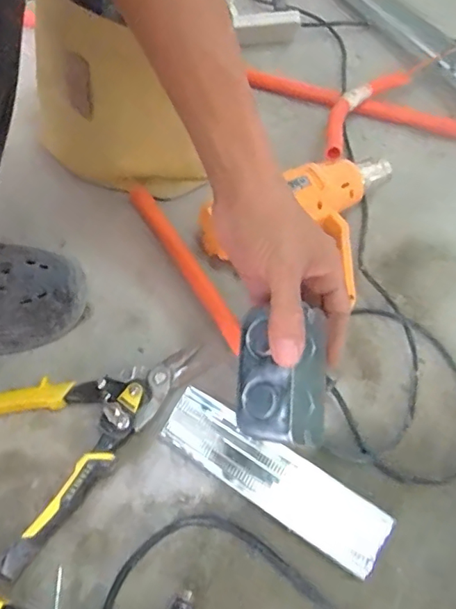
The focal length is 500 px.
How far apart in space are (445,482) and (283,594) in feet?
0.56

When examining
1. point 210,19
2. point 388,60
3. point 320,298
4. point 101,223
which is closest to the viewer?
point 210,19

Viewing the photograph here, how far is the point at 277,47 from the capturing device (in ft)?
2.61

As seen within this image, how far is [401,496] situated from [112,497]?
253mm

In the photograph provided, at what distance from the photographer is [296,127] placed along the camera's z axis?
711mm

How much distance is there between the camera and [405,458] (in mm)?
471

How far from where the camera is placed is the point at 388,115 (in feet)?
2.34

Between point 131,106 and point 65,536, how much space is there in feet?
1.33

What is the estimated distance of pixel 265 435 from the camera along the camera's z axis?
346 mm

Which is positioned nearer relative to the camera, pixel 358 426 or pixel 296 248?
pixel 296 248

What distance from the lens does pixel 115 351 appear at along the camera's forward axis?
509 mm

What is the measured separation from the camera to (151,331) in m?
0.52

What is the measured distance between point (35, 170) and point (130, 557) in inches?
17.55

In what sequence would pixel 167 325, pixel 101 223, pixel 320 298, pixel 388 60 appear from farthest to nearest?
pixel 388 60 > pixel 101 223 > pixel 167 325 > pixel 320 298

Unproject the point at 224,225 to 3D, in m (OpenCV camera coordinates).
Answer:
(-0.003, -0.057, 0.356)

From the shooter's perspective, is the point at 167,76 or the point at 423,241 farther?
the point at 423,241

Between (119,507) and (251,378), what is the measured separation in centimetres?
18.3

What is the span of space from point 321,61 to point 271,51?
8.5 centimetres

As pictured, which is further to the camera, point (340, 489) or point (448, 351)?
point (448, 351)

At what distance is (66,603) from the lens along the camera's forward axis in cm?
39.9

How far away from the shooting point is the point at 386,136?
69.7 centimetres

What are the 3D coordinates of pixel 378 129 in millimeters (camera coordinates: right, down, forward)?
(212, -248, 694)

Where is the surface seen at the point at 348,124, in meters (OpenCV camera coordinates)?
(0.168, -0.252, 0.687)
